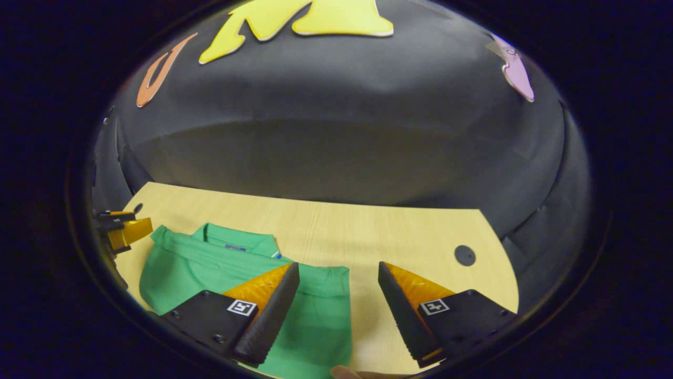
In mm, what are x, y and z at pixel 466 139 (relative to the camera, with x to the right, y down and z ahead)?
(236, -113, 226)

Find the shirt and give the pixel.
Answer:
(184, 263)

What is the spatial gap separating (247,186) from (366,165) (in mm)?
251

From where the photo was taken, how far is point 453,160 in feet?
0.86

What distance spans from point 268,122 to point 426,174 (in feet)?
0.98

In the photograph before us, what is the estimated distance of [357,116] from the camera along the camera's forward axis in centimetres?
22.3

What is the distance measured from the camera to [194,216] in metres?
0.27

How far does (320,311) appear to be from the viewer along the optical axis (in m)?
0.16

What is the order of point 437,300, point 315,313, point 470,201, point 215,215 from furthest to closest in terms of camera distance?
point 470,201, point 215,215, point 315,313, point 437,300

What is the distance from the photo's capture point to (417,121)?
219 millimetres

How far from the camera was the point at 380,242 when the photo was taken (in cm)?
26.6

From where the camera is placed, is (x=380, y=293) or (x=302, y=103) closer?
(x=380, y=293)

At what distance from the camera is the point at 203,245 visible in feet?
0.69

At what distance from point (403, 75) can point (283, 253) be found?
1.162 feet

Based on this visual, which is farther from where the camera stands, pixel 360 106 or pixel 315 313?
pixel 360 106

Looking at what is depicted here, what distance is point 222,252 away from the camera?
21.3 cm

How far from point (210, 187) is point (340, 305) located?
15.88 inches

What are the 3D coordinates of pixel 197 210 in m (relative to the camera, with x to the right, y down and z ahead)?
(-0.314, 0.042, 0.279)
